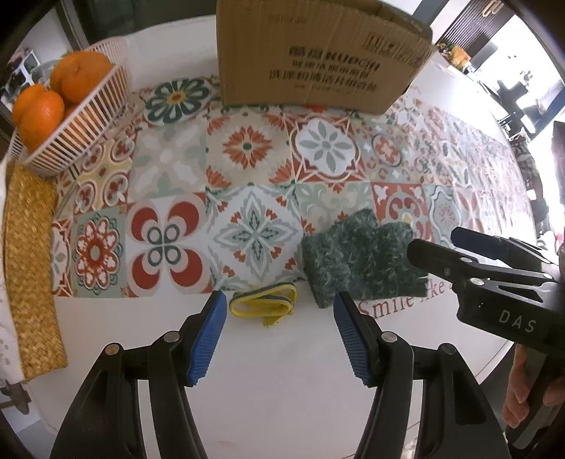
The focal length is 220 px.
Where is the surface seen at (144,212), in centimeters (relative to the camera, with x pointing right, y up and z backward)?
(-14.2, 2.9, -19.4)

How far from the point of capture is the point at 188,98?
0.225m

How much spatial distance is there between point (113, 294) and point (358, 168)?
312 millimetres

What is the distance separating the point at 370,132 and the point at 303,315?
250mm

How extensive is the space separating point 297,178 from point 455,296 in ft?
0.924

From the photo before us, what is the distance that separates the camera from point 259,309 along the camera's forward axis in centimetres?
17.7

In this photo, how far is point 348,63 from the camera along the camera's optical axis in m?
0.165

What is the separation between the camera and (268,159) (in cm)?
22.1

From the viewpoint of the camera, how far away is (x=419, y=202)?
0.812 ft

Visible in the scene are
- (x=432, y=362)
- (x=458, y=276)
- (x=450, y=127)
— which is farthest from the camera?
(x=450, y=127)

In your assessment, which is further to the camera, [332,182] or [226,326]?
[332,182]

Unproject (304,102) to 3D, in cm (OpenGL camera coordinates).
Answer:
(3.2, 17.5, -23.6)

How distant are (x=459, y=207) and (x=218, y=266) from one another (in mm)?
368

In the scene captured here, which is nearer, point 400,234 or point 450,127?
point 400,234

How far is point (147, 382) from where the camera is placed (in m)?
0.163

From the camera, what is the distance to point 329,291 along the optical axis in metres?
0.181

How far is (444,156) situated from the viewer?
0.279 m

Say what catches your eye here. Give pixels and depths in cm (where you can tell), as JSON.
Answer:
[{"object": "little yellow band", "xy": [263, 305]}, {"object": "cardboard box", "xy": [310, 59], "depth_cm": 16.3}, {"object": "table", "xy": [283, 370], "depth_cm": 18.8}, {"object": "patterned tile runner", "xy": [247, 170], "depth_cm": 21.7}]
